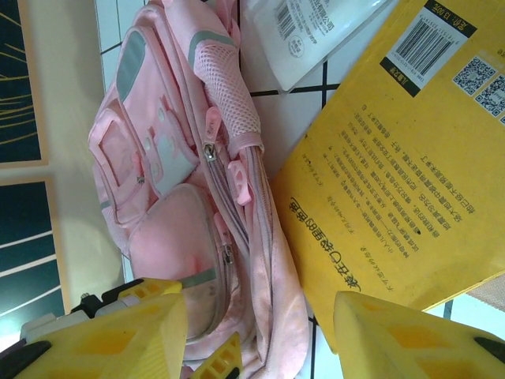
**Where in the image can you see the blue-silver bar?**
no blue-silver bar in this image

**Give the pixel coordinates of a yellow softcover book.**
(394, 181)

